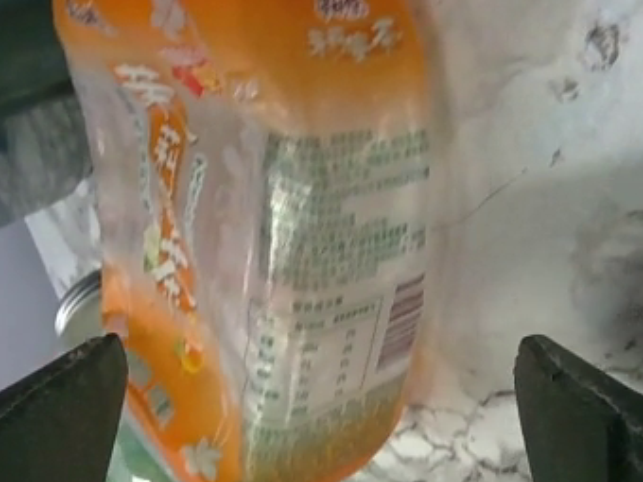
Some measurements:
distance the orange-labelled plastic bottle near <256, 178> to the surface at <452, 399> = 9.2 centimetres
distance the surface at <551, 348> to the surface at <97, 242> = 39.3 centimetres
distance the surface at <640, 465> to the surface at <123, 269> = 18.2 centimetres
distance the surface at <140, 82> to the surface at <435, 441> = 13.1 centimetres
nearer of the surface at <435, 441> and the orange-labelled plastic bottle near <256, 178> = The orange-labelled plastic bottle near <256, 178>
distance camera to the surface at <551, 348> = 13.1 centimetres
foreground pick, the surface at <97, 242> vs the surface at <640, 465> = The surface at <640, 465>
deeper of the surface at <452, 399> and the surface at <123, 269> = The surface at <123, 269>
